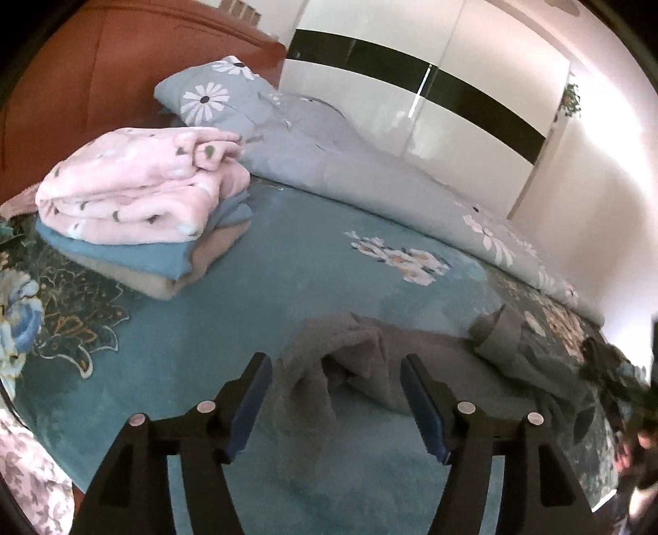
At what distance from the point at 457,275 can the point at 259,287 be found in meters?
0.420

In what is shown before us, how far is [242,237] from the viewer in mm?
369

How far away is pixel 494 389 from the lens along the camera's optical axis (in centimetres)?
26.2

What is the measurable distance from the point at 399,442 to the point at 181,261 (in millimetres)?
265

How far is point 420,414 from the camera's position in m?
0.085

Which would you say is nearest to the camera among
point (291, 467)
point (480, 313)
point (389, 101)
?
point (291, 467)

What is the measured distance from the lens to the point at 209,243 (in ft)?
0.876

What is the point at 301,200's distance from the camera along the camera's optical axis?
0.545m

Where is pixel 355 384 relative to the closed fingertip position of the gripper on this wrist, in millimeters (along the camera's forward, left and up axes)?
(90, -20, -52)

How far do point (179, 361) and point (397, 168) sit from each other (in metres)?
1.077

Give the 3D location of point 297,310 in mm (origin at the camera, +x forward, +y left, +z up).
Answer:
(290, 41, -25)

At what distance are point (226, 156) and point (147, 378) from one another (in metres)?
0.255

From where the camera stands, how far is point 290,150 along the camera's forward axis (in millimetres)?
632

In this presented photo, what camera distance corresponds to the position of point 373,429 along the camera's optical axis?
0.667 feet

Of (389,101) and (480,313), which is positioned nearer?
(480,313)

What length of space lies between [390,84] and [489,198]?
115.0 centimetres

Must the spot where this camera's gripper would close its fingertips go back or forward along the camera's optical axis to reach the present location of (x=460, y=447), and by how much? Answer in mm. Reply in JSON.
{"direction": "back", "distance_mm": 73}

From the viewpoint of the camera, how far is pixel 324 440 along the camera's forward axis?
0.183m

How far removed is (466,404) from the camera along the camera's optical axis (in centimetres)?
7.3

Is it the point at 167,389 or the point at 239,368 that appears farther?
the point at 239,368

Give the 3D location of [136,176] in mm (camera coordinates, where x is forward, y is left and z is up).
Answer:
(166, 186, 107)

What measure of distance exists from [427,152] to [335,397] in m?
1.865

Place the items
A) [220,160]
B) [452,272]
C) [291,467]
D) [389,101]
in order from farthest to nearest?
[389,101]
[452,272]
[220,160]
[291,467]

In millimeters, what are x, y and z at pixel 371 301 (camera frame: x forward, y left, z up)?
(351, -53, -16)

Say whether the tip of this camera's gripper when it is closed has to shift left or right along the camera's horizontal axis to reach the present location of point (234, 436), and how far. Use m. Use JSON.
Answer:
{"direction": "left", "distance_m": 0.031}

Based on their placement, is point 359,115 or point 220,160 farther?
point 359,115

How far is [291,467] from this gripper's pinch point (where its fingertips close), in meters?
0.110
